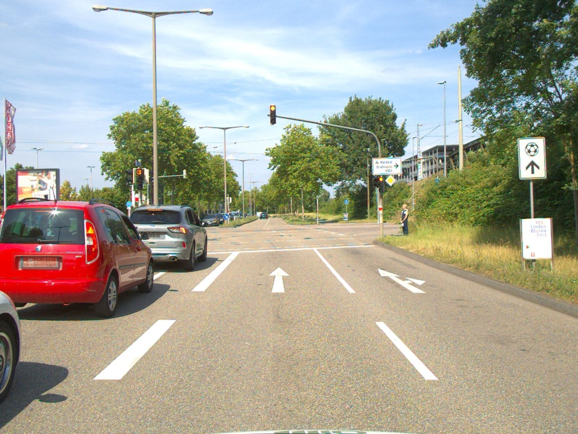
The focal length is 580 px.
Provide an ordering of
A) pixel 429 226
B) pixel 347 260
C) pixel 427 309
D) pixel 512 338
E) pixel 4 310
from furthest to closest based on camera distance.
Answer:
pixel 429 226
pixel 347 260
pixel 427 309
pixel 512 338
pixel 4 310

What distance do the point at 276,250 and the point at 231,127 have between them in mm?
41172

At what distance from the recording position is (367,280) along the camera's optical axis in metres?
13.2

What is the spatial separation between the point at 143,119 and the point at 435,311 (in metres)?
58.0

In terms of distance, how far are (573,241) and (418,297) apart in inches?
432

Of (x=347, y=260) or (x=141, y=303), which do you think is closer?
(x=141, y=303)

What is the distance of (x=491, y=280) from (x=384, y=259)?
645cm

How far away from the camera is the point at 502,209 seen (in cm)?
2381

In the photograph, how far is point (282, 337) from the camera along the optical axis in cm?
714

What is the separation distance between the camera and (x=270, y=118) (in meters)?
27.1

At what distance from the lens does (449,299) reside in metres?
10.4

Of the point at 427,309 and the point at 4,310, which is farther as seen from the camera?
the point at 427,309

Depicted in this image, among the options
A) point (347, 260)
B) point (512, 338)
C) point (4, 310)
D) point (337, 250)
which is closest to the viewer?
point (4, 310)

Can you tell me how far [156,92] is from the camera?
26.3m

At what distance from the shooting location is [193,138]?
67.4 m

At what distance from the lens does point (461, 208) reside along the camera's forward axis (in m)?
28.4

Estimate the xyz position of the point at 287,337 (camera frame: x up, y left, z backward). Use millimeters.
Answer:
(-1422, 26, -7230)

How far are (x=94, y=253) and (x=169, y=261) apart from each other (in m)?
6.80

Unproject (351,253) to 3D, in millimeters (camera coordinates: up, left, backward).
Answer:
(-1272, -2283, -21209)

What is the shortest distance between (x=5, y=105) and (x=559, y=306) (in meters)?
56.7

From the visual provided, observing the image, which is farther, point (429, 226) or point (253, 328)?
point (429, 226)

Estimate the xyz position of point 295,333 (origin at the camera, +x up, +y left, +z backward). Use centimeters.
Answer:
(-141, -8, -740)

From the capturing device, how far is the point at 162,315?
28.3 ft
